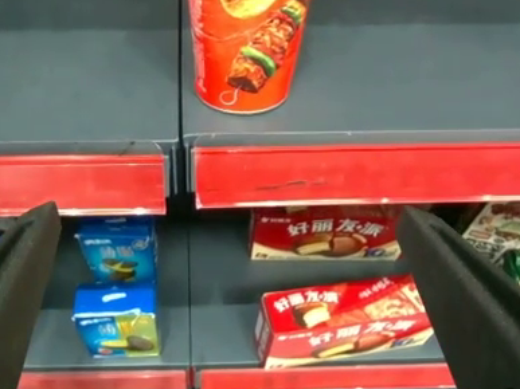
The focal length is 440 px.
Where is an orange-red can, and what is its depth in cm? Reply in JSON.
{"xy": [247, 24], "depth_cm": 25.4}
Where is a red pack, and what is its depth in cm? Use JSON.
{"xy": [323, 323], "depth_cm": 52.7}
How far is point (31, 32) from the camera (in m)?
0.363
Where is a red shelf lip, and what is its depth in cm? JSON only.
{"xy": [441, 172], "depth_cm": 30.6}
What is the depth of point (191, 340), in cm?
62.1
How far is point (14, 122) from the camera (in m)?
0.297
